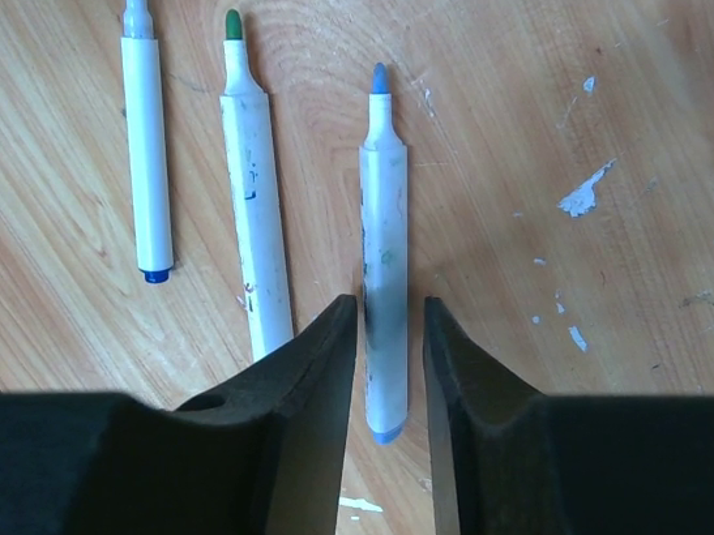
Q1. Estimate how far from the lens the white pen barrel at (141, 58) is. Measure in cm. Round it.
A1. 13 centimetres

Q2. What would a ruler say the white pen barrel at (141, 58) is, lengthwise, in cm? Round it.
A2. 7 centimetres

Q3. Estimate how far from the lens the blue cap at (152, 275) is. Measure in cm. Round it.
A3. 15 centimetres

